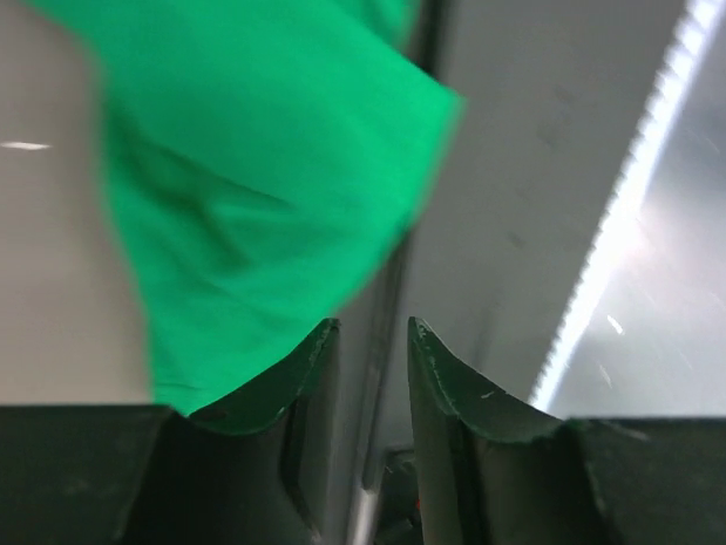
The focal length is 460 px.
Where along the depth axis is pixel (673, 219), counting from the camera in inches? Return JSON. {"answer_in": 10.5}
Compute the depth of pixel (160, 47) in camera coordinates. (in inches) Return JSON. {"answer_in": 6.1}
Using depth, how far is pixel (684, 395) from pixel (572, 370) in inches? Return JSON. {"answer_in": 5.3}
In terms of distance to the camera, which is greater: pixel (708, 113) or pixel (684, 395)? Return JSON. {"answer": "pixel (684, 395)"}
